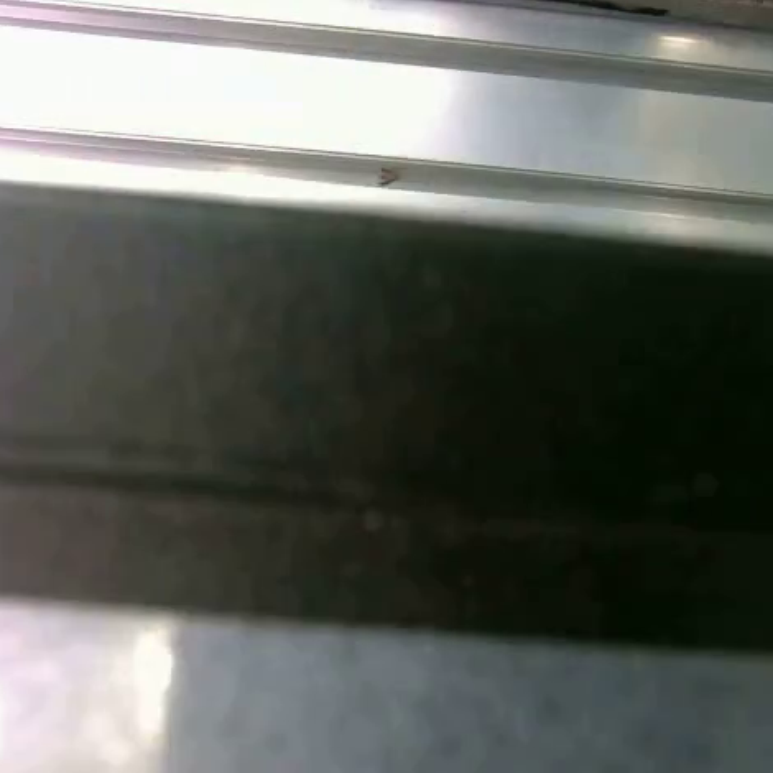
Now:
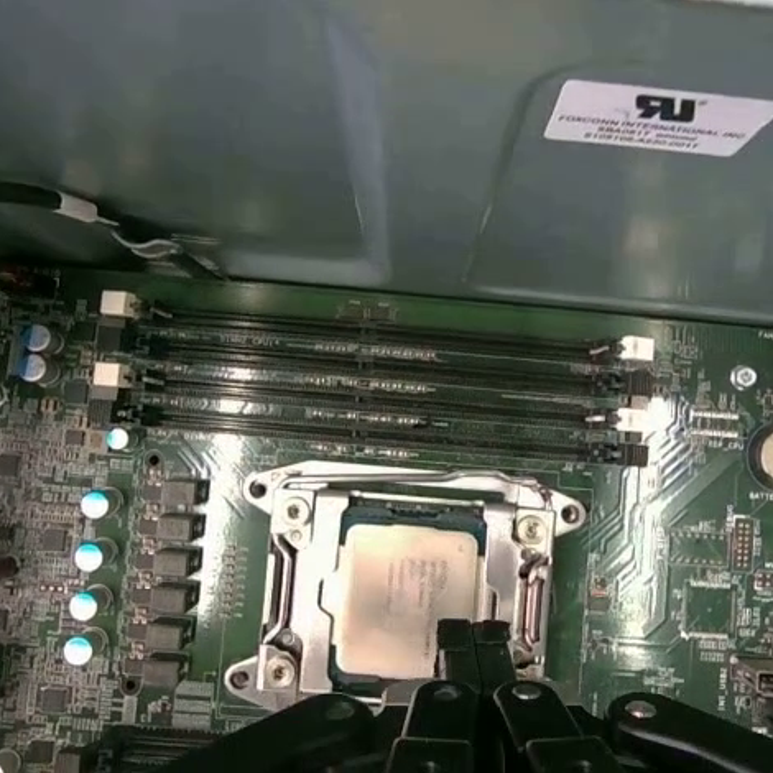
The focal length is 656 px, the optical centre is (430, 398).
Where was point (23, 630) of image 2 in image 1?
out of view
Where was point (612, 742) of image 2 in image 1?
on the gripper
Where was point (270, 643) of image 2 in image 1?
out of view
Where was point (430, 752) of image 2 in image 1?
on the gripper
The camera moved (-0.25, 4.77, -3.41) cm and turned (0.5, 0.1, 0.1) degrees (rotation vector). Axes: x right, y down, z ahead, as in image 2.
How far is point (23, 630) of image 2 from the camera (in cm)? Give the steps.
Same point in image 1: out of view, so can't triangulate
Depth ≈ 19.0 cm
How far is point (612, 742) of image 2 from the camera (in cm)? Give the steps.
Same point in image 1: it moves with the camera, so can't triangulate
Depth ≈ 10.7 cm
